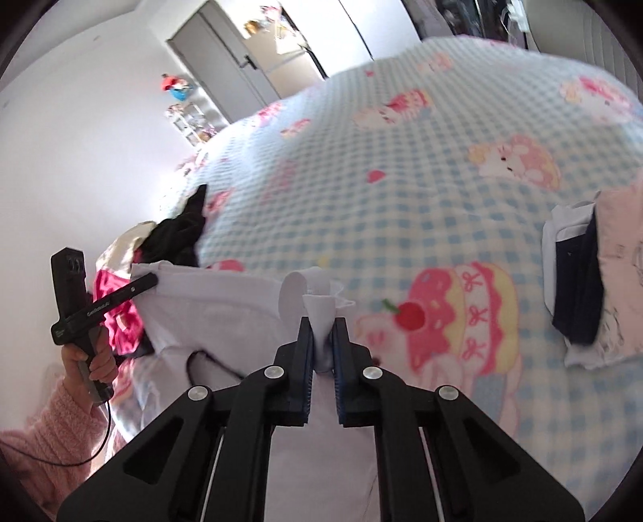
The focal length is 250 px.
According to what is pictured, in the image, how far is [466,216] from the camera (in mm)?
260

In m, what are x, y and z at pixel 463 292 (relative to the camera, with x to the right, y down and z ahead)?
(0.142, 0.031, 0.214)

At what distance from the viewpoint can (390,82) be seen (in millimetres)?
611

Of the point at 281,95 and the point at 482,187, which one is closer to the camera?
the point at 482,187

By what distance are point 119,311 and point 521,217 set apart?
715 millimetres

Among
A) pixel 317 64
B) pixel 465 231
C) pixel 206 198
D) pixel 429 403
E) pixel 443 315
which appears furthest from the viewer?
pixel 317 64

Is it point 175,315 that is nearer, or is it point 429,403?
point 429,403

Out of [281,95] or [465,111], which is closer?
[465,111]

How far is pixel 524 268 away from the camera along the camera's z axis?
0.611 feet

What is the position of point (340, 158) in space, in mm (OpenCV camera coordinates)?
(42, -216, 485)

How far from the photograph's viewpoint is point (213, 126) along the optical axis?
2.41 meters

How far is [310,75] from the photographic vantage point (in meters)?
1.62

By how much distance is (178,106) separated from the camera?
1989mm

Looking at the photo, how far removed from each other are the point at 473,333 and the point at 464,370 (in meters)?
0.04

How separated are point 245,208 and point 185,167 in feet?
6.66

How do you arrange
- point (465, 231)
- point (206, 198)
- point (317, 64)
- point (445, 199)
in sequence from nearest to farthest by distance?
1. point (465, 231)
2. point (445, 199)
3. point (206, 198)
4. point (317, 64)

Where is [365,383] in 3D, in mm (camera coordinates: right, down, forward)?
(15, 40, 72)

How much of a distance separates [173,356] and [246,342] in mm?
133

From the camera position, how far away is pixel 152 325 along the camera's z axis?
11.22 inches

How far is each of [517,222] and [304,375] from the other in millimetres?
285

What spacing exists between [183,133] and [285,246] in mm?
2693

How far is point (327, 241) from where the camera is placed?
0.35 m

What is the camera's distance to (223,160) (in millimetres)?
942
